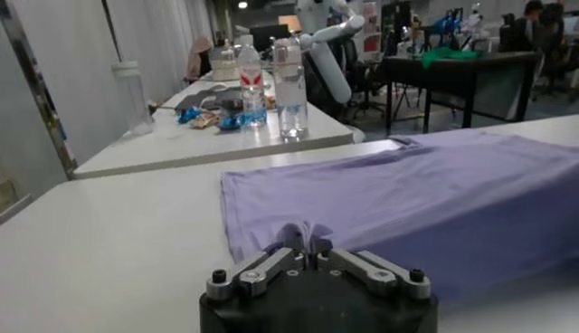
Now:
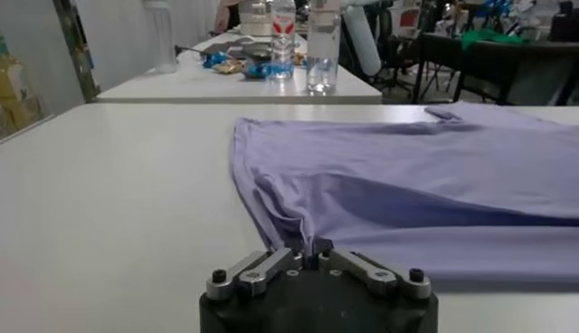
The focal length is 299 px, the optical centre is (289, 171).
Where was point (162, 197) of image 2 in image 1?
[148, 282]
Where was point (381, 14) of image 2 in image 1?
[345, 44]
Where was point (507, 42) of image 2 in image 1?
[463, 57]
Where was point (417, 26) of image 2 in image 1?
[380, 50]
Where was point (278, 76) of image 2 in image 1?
[252, 124]
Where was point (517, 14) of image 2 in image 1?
[468, 28]
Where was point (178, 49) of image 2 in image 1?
[152, 108]
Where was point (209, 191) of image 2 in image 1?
[194, 267]
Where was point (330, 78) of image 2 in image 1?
[301, 122]
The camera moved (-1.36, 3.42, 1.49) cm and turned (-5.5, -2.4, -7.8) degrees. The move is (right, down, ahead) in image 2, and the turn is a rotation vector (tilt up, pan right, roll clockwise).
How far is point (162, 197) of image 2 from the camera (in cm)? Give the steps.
In image 1: (148, 282)
Lens distortion: small
Corrected for the turn = (148, 282) rotated by (5.5, 2.4, 7.8) degrees = (155, 231)
Disparity in y = 231 - 197 = 34 px
Pixels from centre = 231 - 171 = 60 px
Depth = (focal length * move down - pixels from centre * move ahead) / disparity = (299 * 3.42 - 60 * 1.49) / 34 = (1022.58 - 89.4) / 34 = 933.18 / 34 = 27.4 cm
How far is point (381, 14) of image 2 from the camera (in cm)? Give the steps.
In image 1: (345, 44)
Lens distortion: small
Corrected for the turn = (345, 44) rotated by (5.5, 2.4, 7.8) degrees = (381, 17)
Disparity in y = 17 - 14 = 3 px, too small to triangulate
Depth by eye ≈ 351.4 cm
